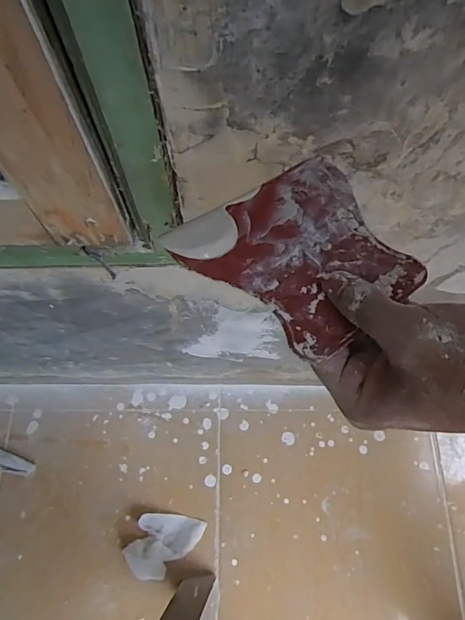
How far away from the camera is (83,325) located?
578 millimetres

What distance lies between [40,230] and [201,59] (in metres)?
0.216

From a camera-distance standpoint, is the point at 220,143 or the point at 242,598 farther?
the point at 242,598

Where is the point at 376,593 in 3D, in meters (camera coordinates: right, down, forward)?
(0.238, 0.469, 0.725)

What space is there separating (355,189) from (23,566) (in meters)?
0.802

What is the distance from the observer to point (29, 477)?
31.46 inches

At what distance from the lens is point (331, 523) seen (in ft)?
2.525

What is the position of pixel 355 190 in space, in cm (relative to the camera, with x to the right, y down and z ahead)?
(9.1, -8.8, 32.4)

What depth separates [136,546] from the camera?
0.727 m

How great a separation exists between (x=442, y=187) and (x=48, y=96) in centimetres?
27.0

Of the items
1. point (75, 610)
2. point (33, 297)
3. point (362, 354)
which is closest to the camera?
point (362, 354)

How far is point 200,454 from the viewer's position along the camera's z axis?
0.817 metres

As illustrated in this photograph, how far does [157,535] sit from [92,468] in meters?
0.170

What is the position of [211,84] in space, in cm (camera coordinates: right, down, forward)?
(-1.2, -12.5, 24.2)

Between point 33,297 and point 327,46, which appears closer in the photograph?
point 327,46

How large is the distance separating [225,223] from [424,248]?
0.237m

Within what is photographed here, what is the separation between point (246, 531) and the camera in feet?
2.522

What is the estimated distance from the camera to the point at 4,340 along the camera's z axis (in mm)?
637

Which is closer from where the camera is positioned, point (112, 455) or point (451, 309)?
point (451, 309)

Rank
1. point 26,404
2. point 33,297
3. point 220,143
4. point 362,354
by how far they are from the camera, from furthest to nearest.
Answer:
point 26,404
point 33,297
point 220,143
point 362,354

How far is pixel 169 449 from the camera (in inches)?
32.28

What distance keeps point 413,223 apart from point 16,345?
56.7 centimetres

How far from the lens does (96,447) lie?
824 mm
